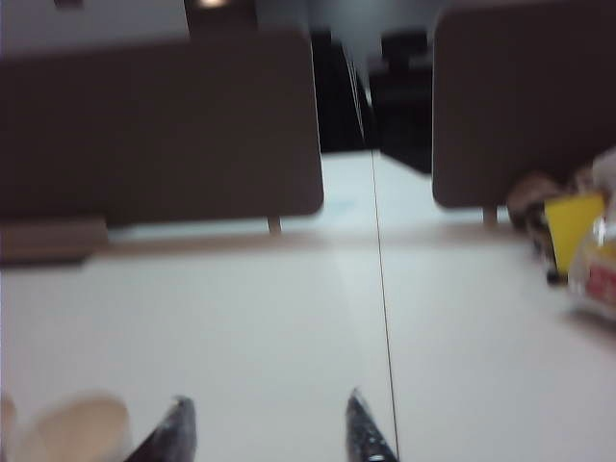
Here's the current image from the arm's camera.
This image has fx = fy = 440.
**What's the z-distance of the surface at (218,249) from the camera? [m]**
0.792 m

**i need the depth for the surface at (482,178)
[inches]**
30.4 in

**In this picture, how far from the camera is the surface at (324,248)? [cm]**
75.1 cm

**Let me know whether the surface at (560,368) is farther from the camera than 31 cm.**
yes

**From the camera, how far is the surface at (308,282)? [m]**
0.636 m

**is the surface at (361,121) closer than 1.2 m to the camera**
no

